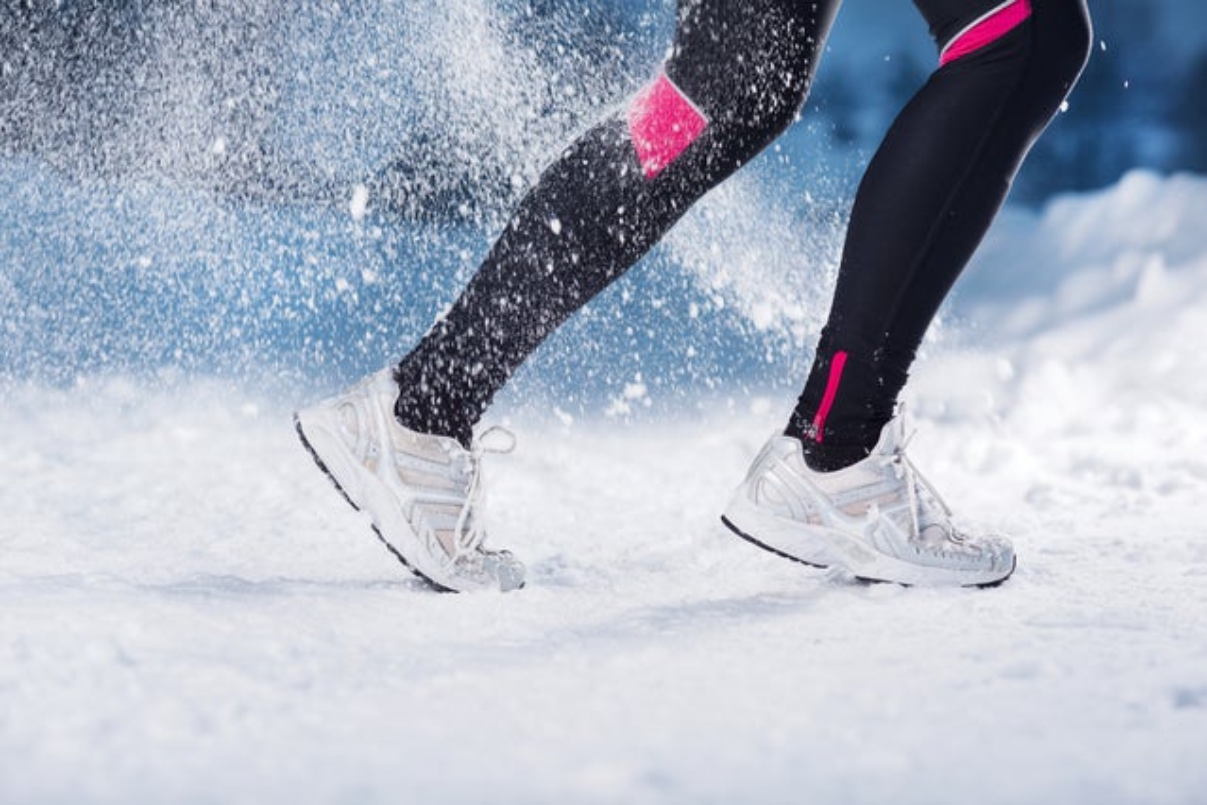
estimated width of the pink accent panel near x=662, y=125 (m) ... 0.07
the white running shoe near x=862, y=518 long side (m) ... 0.26
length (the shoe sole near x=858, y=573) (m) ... 0.27
